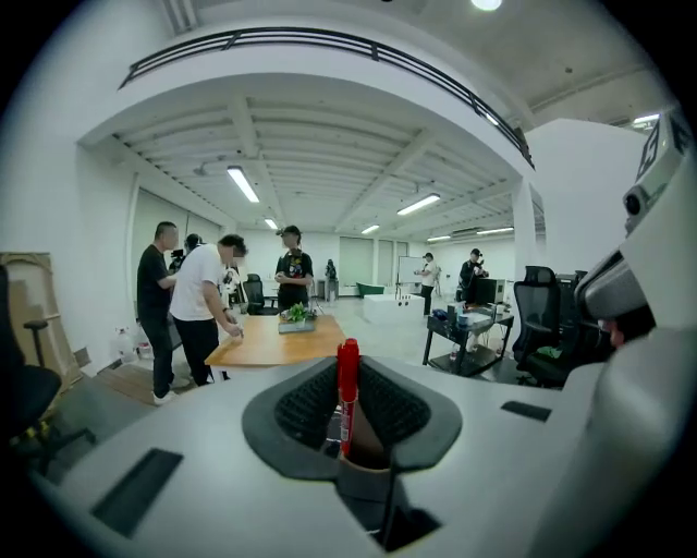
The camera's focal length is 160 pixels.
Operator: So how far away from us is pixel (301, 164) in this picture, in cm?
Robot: Close to 230.8 centimetres.
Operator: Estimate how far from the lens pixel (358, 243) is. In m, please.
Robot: About 5.638 metres.
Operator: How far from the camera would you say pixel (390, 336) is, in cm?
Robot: Roughly 329.9 centimetres from the viewpoint.
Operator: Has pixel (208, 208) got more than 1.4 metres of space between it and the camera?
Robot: yes
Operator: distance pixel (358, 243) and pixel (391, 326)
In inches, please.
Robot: About 120.1 inches apart.
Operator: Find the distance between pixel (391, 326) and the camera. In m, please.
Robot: I'd estimate 3.854 metres.
